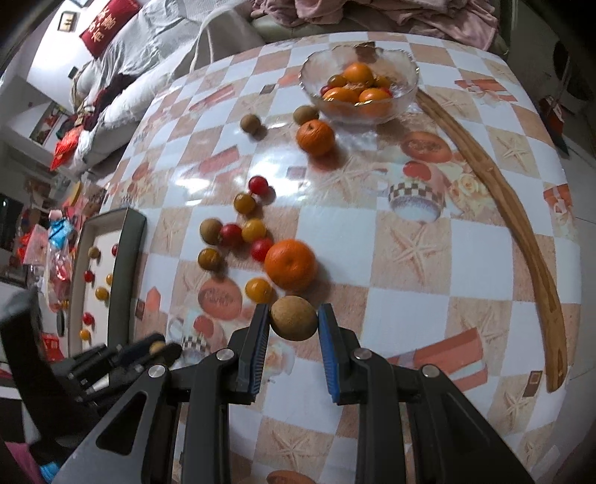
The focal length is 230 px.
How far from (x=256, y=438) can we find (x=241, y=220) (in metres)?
0.213

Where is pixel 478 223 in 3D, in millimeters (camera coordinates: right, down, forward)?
(157, -26, 146)

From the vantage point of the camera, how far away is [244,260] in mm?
208

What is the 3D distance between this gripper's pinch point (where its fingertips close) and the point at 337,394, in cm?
6.8

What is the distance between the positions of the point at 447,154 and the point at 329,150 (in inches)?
4.69

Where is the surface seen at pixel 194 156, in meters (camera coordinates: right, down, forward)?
(-0.136, -0.136, 0.276)

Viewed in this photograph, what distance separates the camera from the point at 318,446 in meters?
0.144

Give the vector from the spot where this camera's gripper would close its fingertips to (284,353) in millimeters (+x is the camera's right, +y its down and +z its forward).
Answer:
(-8, 44, 46)

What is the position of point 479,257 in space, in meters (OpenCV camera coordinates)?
(0.152, 0.002, 0.141)

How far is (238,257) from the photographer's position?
0.211m

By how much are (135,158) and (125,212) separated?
0.559 ft

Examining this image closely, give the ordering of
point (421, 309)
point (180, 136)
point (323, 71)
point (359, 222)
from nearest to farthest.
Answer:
point (421, 309) < point (359, 222) < point (323, 71) < point (180, 136)

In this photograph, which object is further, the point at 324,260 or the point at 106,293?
the point at 106,293

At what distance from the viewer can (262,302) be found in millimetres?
180

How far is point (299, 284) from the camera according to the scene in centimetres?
16.3

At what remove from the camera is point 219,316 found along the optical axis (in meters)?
0.203

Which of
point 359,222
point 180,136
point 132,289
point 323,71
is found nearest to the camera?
point 359,222

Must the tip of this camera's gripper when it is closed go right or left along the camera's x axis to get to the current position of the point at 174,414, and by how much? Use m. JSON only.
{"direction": "left", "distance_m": 0.040}

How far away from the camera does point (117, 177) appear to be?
0.365 metres

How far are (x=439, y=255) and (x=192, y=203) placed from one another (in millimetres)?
262

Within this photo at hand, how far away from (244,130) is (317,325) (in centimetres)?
23.2

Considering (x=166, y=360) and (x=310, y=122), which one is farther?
(x=310, y=122)

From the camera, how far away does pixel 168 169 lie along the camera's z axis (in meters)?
0.290

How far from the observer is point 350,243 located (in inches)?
7.10

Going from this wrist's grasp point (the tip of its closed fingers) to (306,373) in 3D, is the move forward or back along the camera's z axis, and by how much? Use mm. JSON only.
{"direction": "forward", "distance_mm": 36}

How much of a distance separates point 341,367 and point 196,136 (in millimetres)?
348

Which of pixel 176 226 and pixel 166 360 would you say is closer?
pixel 166 360
